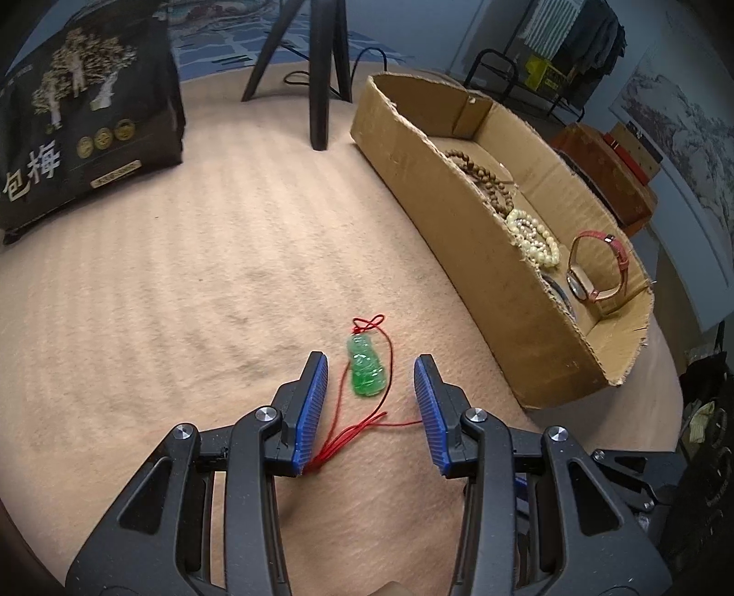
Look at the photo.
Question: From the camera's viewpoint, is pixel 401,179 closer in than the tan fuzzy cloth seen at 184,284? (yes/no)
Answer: No.

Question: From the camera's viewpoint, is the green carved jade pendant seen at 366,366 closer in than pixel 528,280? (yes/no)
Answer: No.

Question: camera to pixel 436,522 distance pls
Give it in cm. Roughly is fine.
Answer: Around 10cm.

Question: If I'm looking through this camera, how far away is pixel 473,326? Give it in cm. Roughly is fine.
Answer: Around 16cm.

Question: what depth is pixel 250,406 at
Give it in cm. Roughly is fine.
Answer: Around 11cm.

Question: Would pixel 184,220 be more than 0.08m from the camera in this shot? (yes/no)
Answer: Yes.

